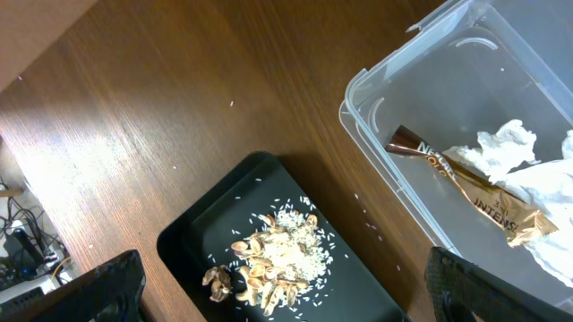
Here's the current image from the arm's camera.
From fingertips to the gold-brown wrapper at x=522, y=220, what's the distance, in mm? 287
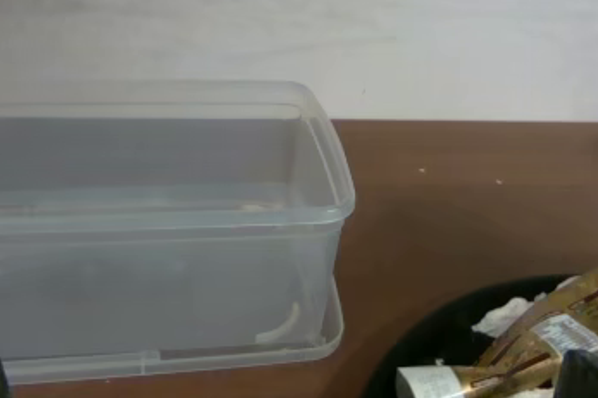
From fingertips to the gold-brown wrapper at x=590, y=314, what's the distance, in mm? 267
